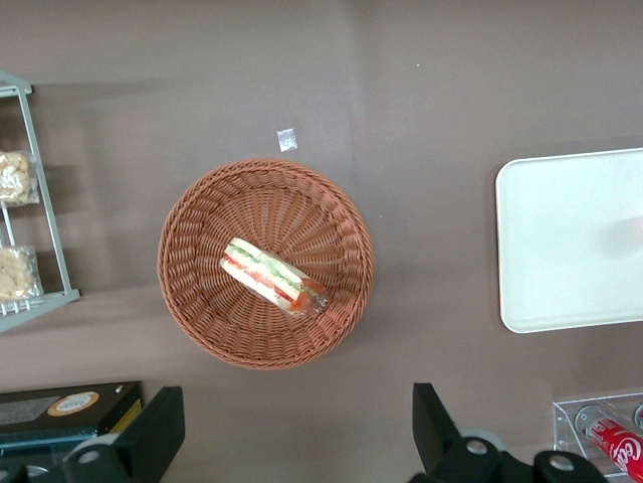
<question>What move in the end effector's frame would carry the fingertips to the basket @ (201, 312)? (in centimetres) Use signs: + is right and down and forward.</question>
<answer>[-16.6, 10.9, 39.4]</answer>
